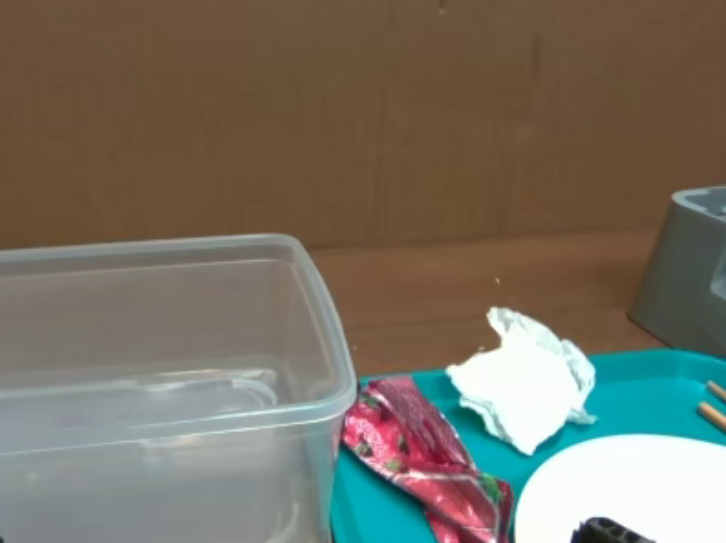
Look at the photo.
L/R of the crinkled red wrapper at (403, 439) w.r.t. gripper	Right
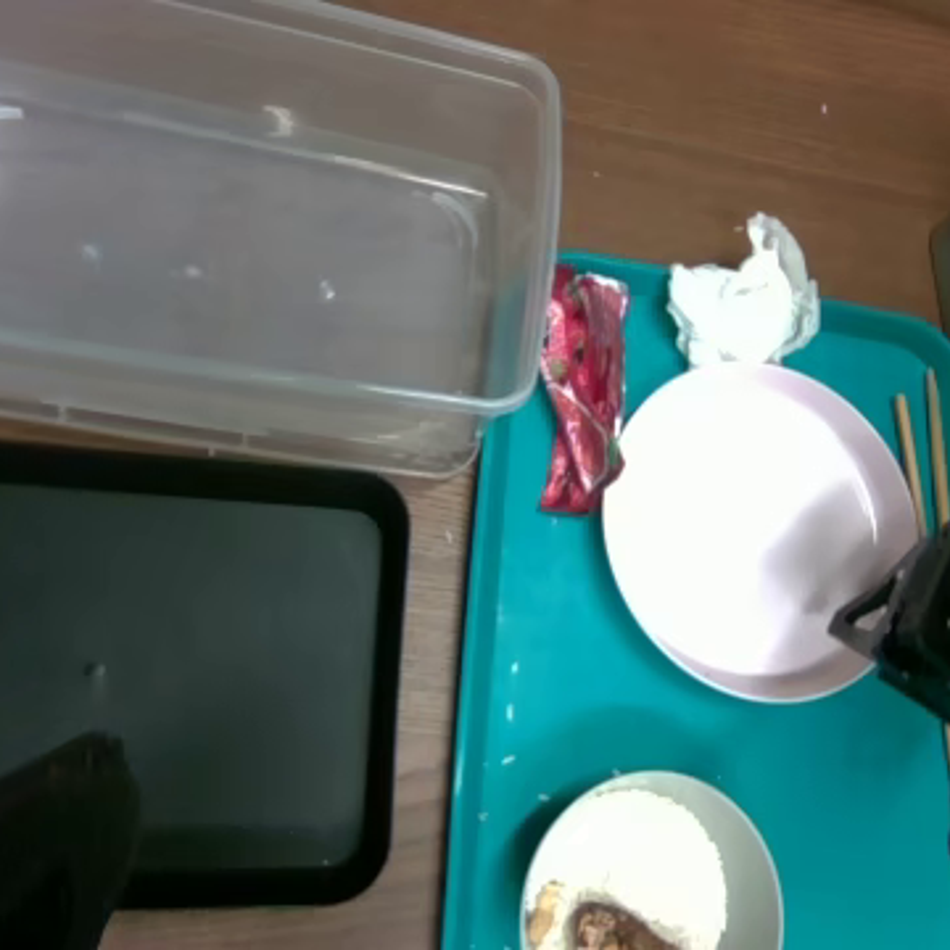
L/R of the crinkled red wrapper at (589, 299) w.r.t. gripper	Right
